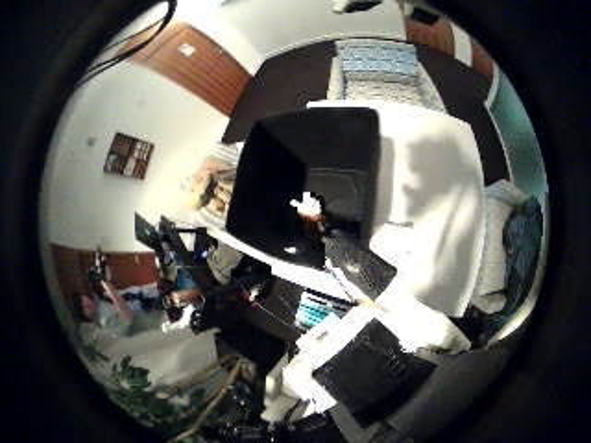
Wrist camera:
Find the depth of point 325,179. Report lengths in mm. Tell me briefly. 485 millimetres or so.
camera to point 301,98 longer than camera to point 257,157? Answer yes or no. Yes.
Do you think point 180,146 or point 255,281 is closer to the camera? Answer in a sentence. The closer one is point 255,281.
